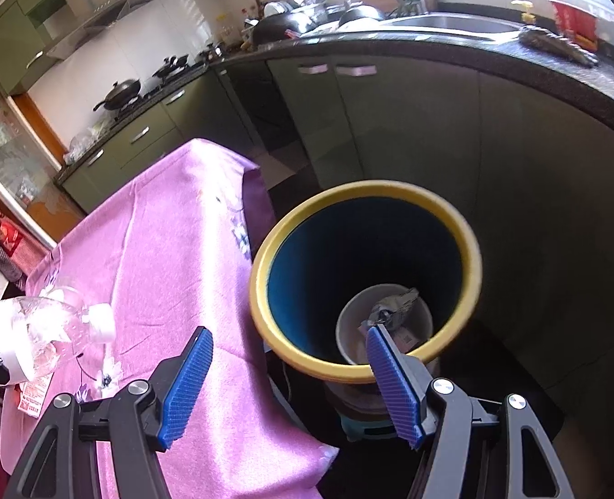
Comparing point (384, 463) and point (115, 116), the smaller distance from the camera belongs to point (384, 463).
Comparing point (254, 478) with point (121, 285), the object at greater depth is point (121, 285).
Relative to the camera, point (432, 277) sits at a depth of 316 millimetres.
Point (162, 411) and point (115, 116) are 2289 millimetres apart.
Measured from the camera, point (519, 337) is 518 millimetres away.
Point (162, 411) appears at a camera distance of 62 millimetres.
